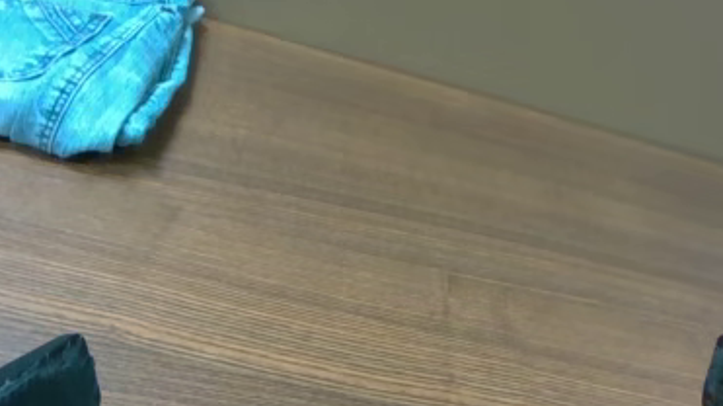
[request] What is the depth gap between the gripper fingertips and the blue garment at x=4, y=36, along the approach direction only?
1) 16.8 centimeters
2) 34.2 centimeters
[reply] 2)
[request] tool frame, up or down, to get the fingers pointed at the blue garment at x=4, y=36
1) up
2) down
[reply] 2)
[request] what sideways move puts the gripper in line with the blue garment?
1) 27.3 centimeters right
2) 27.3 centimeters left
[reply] 2)
